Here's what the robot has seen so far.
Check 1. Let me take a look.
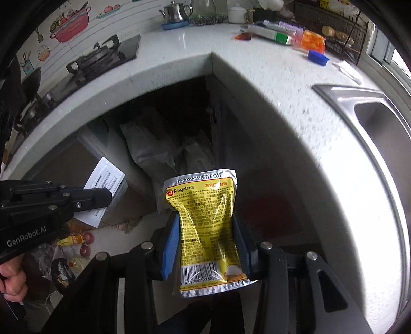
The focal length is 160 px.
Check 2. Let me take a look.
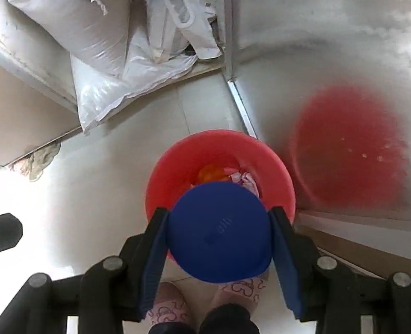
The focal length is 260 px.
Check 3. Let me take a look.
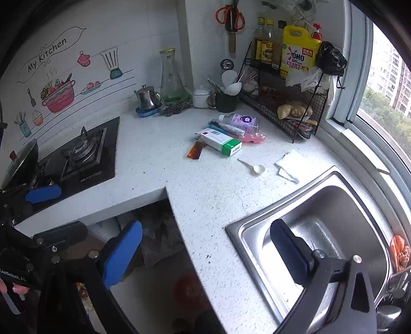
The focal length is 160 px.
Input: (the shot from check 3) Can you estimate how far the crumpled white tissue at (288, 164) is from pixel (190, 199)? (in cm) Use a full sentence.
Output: A string stretched from pixel (190, 199) to the crumpled white tissue at (288, 164) would measure 26.9cm.
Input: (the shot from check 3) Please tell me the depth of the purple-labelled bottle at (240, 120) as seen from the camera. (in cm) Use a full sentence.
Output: The z-distance from the camera to the purple-labelled bottle at (240, 120) is 44.2cm.
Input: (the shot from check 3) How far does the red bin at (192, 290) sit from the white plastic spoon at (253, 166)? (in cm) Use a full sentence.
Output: The distance separating the white plastic spoon at (253, 166) and the red bin at (192, 290) is roughly 80.2cm.
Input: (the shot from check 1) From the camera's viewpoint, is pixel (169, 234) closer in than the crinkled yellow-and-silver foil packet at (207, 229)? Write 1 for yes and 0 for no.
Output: 1
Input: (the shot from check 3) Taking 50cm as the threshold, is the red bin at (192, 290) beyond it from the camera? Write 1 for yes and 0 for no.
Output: 1
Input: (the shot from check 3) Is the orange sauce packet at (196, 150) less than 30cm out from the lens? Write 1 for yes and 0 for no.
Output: 0
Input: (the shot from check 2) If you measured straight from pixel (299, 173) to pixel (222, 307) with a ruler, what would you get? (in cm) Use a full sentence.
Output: The vector from pixel (299, 173) to pixel (222, 307) has a length of 36.4cm.
